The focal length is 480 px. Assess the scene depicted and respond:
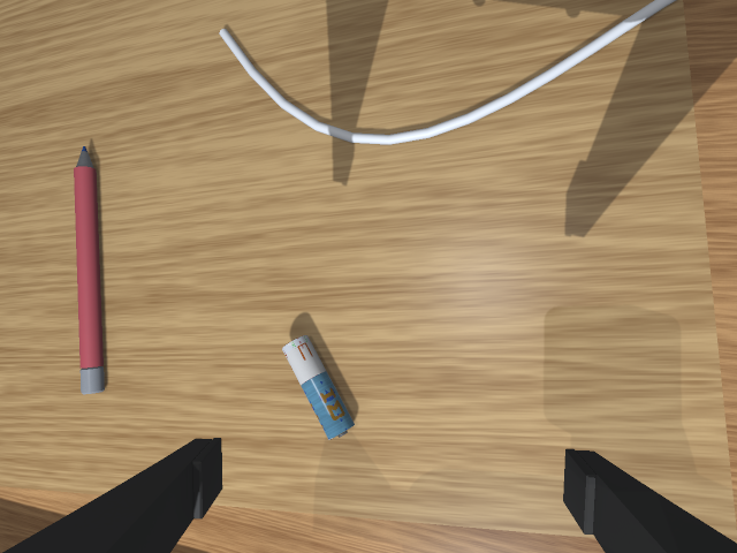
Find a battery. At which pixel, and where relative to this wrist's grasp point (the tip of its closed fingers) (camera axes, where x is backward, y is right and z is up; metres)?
[318, 387], offset (-0.095, -0.030, 0.001)

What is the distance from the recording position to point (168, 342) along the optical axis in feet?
0.90

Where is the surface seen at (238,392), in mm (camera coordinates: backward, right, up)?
(-258, -69, -62)

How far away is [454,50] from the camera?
236 mm

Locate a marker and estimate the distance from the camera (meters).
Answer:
[89,275], 0.281 meters

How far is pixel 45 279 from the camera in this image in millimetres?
304

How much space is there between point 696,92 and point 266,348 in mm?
230

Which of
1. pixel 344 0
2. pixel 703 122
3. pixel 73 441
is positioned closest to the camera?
pixel 703 122

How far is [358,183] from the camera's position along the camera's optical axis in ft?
0.81

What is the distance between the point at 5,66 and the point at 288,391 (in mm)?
300

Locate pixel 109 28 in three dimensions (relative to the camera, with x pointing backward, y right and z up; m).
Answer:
(-0.303, -0.162, 0.156)

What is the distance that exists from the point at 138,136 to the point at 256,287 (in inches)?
4.84

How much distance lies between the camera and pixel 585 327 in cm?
21.0

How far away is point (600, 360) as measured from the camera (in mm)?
207

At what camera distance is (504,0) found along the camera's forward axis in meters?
0.23

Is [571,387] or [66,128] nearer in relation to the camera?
[571,387]

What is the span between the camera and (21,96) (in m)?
0.32

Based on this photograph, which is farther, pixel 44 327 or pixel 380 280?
pixel 44 327

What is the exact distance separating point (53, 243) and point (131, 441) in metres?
0.14
